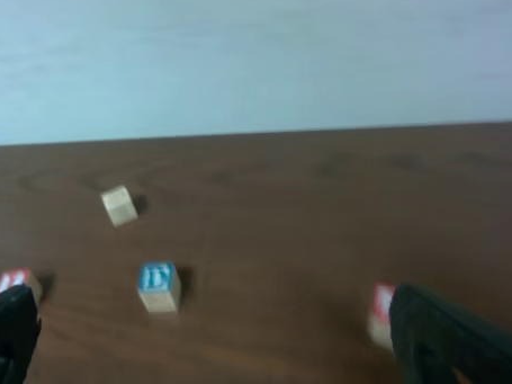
How far away does the cube at (x=115, y=198) sit from the point where this was shot? No need to be exact. Reply in plain English.
The distance from the camera to the cube at (x=115, y=198) comes out to 17 inches.

Would the gripper have to move left or right to meet the cube at (x=115, y=198)? Reply in plain English.
To grasp the cube at (x=115, y=198), the jaws have to slide left.

